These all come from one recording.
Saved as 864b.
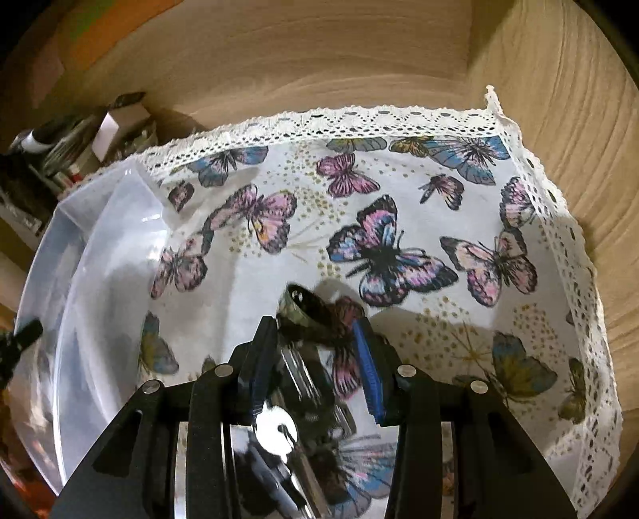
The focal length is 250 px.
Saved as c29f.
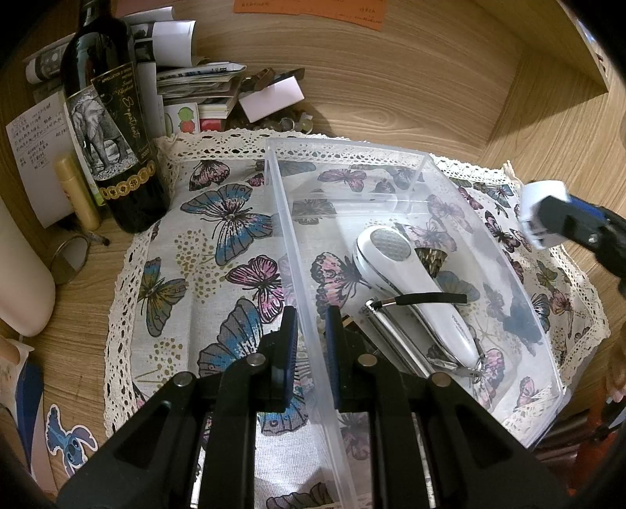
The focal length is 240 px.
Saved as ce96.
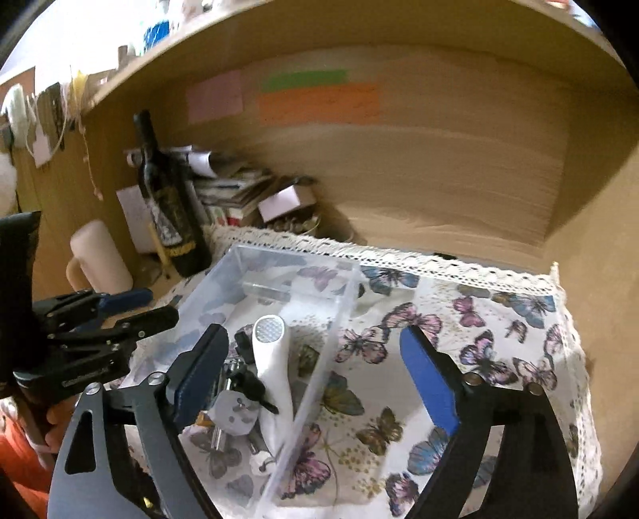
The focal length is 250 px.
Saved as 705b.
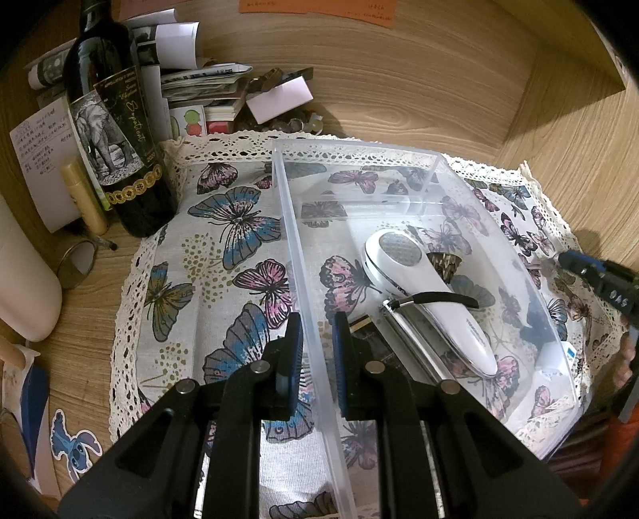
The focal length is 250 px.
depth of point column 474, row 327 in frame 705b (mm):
147
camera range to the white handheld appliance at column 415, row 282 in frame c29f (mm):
162
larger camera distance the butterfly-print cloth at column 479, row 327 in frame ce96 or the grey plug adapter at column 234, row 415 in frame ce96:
butterfly-print cloth
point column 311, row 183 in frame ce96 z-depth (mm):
414
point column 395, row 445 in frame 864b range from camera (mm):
94
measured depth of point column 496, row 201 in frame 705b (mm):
311
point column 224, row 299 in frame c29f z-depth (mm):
165
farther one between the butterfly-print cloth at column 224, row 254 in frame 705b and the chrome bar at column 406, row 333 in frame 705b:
butterfly-print cloth
